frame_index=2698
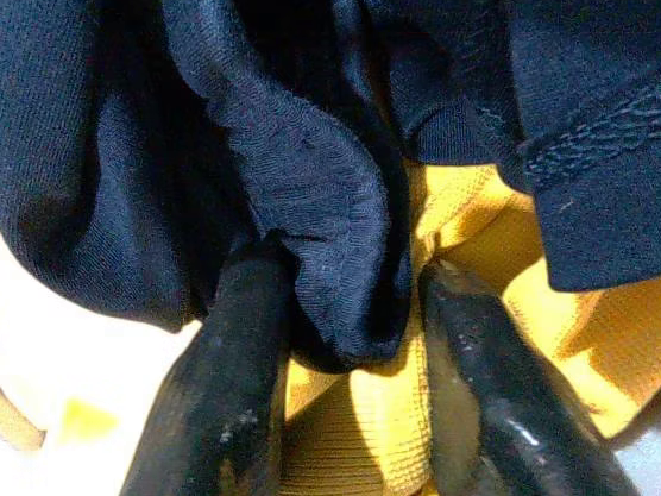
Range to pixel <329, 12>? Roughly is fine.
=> 9cm
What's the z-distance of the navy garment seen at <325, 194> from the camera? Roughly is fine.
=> 9cm
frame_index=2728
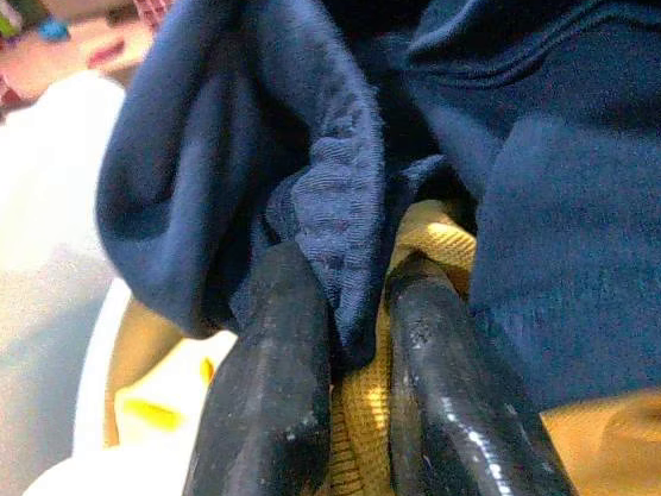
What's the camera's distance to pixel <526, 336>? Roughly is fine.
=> 8cm
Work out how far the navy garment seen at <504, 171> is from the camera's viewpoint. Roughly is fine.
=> 8cm
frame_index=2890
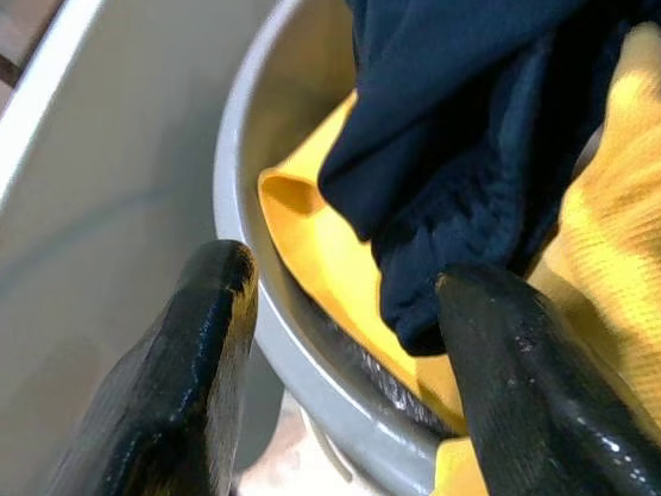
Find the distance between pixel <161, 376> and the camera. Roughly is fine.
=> 6cm
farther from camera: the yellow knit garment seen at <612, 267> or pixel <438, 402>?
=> Pixel <438, 402>
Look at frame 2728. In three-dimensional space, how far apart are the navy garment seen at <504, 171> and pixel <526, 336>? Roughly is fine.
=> 3cm
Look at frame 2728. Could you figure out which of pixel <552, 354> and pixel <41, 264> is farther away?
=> Pixel <41, 264>
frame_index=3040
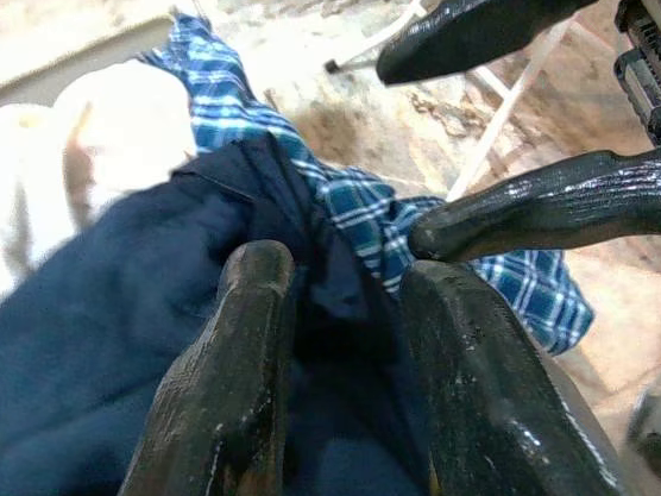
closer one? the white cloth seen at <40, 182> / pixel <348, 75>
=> The white cloth seen at <40, 182>
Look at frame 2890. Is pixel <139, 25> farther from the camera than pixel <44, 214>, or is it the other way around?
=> Pixel <139, 25>
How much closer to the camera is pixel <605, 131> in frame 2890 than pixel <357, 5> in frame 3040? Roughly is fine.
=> 117cm
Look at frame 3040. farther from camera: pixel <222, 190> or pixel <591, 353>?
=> Pixel <591, 353>
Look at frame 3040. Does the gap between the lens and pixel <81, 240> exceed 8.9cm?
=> Yes
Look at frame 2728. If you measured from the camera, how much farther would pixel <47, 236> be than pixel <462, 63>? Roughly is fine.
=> 17cm
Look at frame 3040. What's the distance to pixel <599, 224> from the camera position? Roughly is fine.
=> 12cm
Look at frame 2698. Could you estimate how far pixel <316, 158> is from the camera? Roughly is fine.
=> 9cm
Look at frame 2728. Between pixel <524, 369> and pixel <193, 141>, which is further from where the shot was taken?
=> Pixel <193, 141>
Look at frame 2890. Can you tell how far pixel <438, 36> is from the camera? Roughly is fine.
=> 13cm
